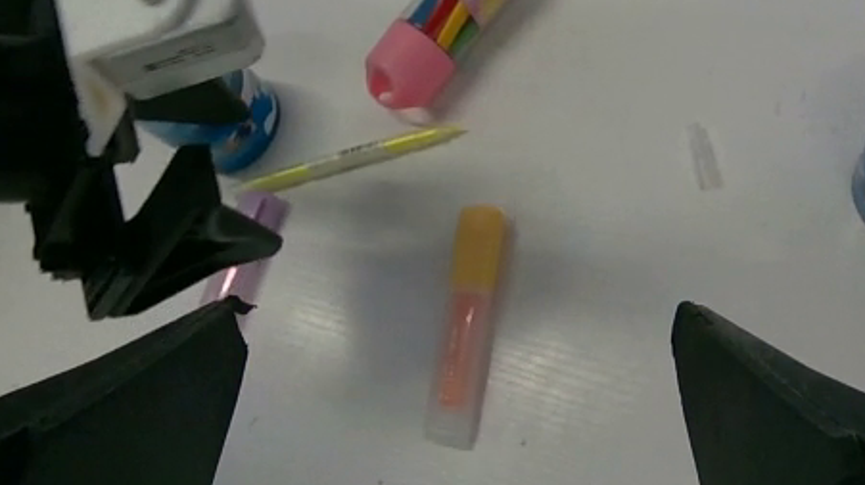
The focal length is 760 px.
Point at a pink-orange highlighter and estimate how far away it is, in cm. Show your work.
Pixel: (457, 397)
Opposite edges: (449, 445), (488, 206)
Size in pixels = sqrt((488 - 449)^2 + (445 - 206)^2) = 242 px
Actual size: about 11.8 cm
Distance = focal length * actual size / size in pixels = 760 * 11.8 / 242 = 37.1 cm
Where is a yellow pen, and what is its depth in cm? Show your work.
Pixel: (401, 144)
Opposite edges: (241, 190), (459, 128)
Size in pixels = sqrt((459 - 241)^2 + (190 - 128)^2) = 227 px
Actual size: about 13.5 cm
Distance = focal length * actual size / size in pixels = 760 * 13.5 / 227 = 45.2 cm
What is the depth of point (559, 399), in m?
0.358
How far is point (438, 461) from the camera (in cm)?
36.5
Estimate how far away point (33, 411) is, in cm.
9.0
